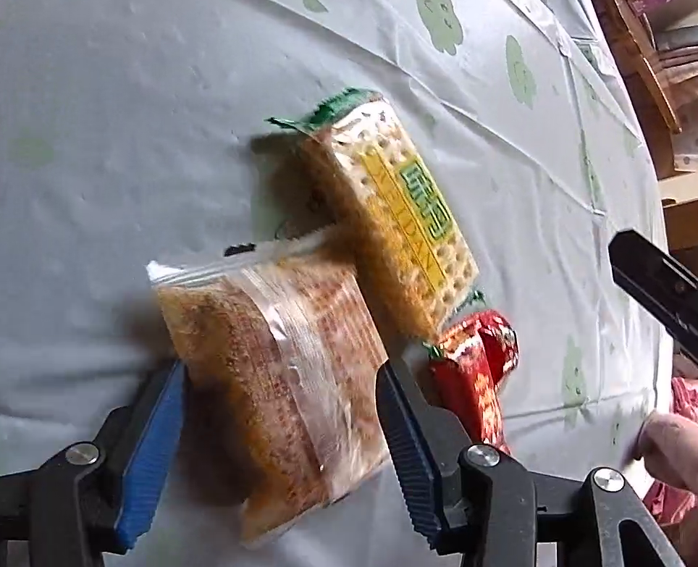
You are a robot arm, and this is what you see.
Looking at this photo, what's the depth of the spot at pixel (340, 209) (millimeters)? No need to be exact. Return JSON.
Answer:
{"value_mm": 153}
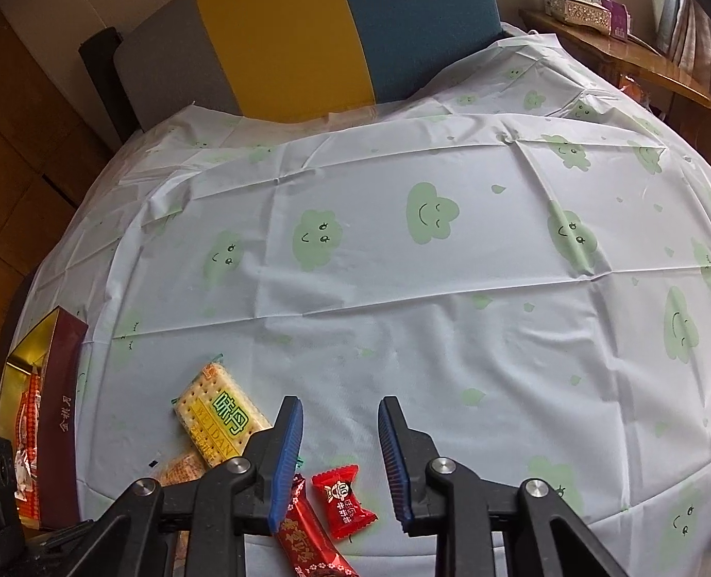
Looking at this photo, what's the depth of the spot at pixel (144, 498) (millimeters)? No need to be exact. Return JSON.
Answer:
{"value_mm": 52}
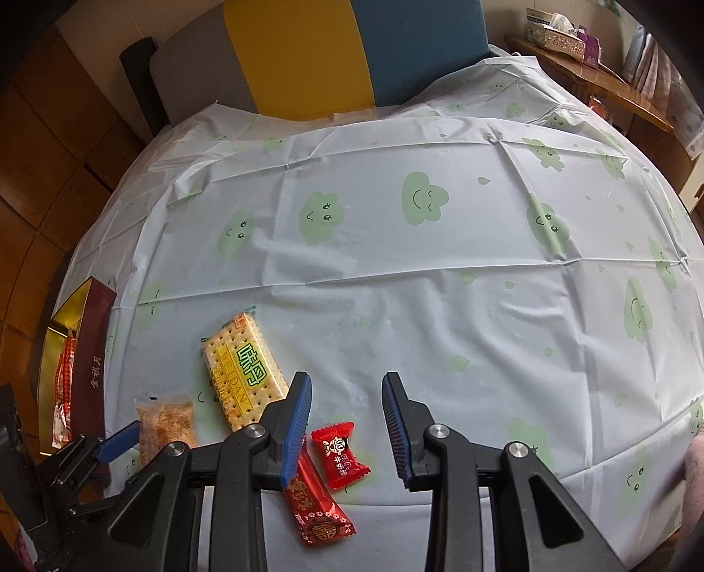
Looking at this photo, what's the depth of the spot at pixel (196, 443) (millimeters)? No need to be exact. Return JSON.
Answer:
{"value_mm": 181}
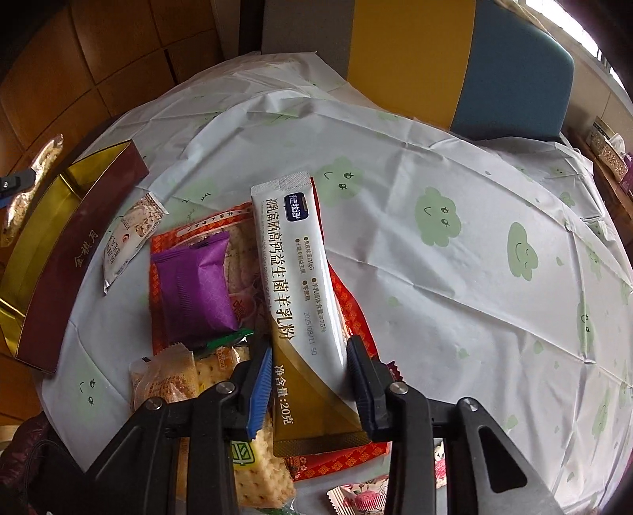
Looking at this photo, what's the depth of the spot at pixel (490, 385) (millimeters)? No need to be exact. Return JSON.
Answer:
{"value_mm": 122}
